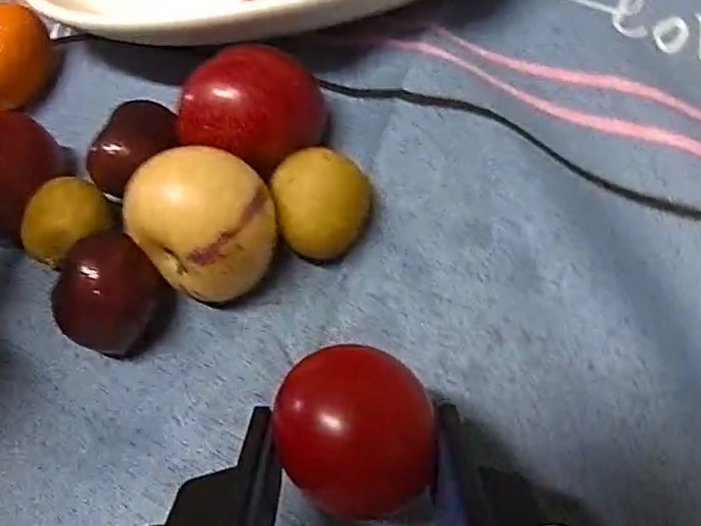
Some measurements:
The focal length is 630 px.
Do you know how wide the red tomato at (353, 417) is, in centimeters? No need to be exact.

About 3 centimeters.

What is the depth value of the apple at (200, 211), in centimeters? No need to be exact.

The camera is 14 centimeters from the apple at (200, 211).

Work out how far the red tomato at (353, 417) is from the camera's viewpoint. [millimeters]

Roughly 101 millimeters from the viewpoint.

